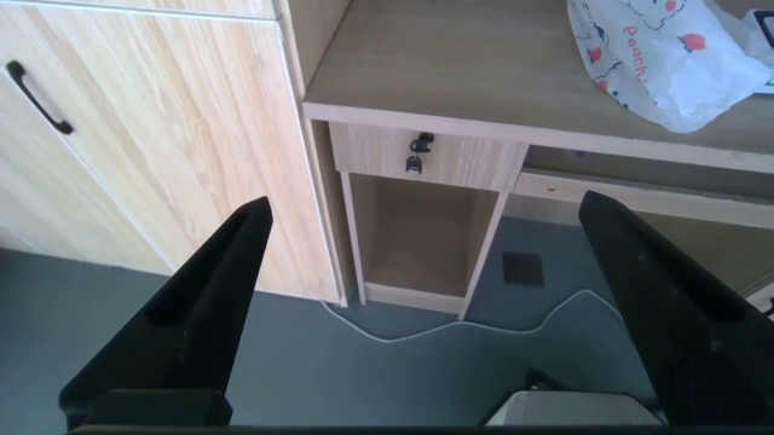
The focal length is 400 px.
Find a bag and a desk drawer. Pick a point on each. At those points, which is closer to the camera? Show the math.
Bag: at (668, 62), depth ≈ 48.5 cm
Desk drawer: at (466, 162), depth ≈ 62.8 cm
Depths: 48.5 < 62.8
Answer: bag
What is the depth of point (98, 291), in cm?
113.5
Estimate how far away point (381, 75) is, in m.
0.625
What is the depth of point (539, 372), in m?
1.029
